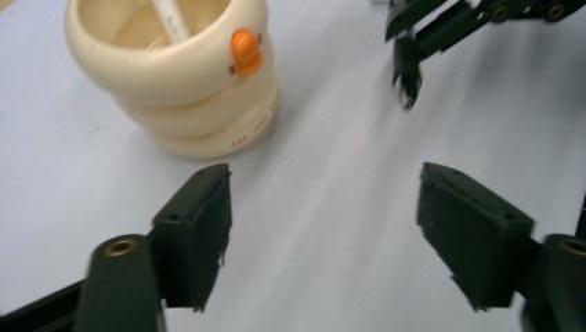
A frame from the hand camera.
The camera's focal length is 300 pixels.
**Question:** What's the camera depth reading for pixel <415, 51>? I need it in metres.
**Answer:** Looks like 0.161 m.

**Question:** depth of pixel <505, 14>
I need it in metres.
**Answer:** I'd say 0.147 m.

**Question:** i need the depth for pixel <170, 210>
I need it in metres.
**Answer:** Looks like 0.073 m.

**Question:** Estimate the distance between the camera and pixel <313, 44>. I need it in metres.
**Answer:** Around 0.256 m.

